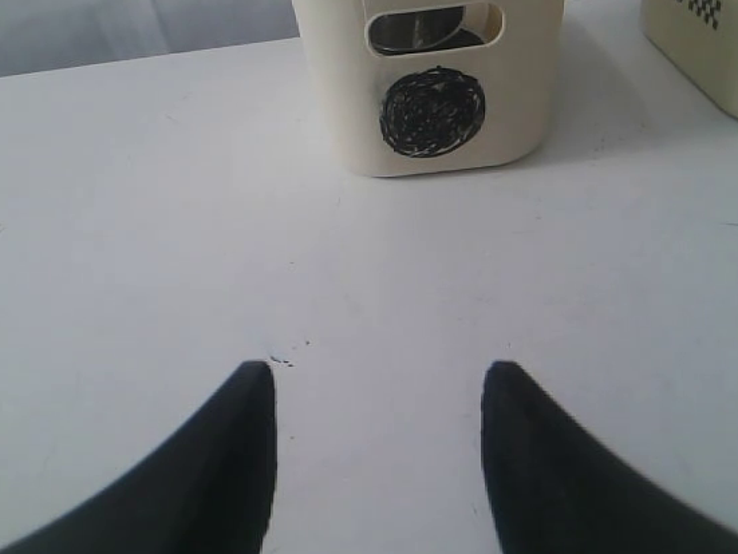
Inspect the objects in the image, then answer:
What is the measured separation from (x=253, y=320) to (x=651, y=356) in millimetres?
200

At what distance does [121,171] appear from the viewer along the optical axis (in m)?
0.502

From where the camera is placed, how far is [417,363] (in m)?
0.323

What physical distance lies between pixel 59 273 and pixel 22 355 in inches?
2.70

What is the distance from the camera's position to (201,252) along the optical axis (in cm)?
41.1

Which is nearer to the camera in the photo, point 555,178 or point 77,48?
point 555,178

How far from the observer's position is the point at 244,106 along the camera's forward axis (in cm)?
56.9

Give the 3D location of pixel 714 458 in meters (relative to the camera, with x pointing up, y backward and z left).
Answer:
(-0.072, -0.270, -0.137)

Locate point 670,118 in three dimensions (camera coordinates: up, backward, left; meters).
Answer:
(0.115, -0.472, -0.217)

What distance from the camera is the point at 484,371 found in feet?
1.036

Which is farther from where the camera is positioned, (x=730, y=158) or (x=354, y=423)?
(x=730, y=158)

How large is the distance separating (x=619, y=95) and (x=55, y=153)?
1.488ft

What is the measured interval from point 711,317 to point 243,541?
28.3 cm

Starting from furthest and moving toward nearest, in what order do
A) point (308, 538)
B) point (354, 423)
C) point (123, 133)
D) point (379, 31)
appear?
point (123, 133)
point (379, 31)
point (354, 423)
point (308, 538)

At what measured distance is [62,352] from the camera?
356 mm

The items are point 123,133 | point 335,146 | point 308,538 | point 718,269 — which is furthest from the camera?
point 123,133

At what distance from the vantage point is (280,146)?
0.507 meters

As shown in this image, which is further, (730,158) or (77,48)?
(77,48)

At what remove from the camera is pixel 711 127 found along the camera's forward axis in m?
0.457

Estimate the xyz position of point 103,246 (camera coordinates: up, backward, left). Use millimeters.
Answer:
(20, -427, 171)

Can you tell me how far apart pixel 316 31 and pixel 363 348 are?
187 millimetres

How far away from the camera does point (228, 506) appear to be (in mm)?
104

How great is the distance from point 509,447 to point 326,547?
167 millimetres
